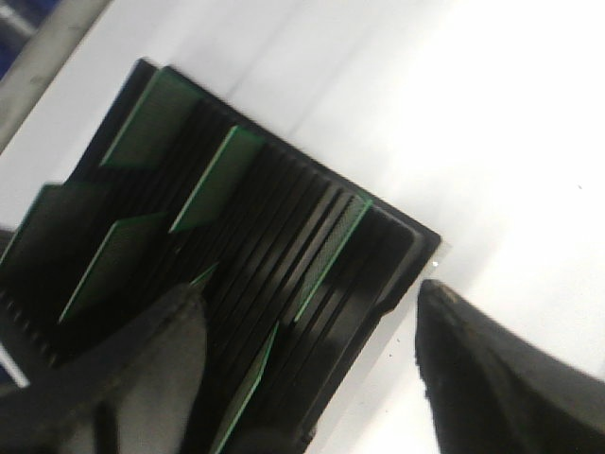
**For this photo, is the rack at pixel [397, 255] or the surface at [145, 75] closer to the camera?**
the rack at pixel [397, 255]

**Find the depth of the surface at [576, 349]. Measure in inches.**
9.7 in

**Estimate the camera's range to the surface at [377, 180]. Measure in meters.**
0.308 m

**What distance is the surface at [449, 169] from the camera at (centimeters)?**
29.4 cm

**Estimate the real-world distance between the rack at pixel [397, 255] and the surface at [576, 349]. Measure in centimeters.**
10.3 cm

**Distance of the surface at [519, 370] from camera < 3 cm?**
no

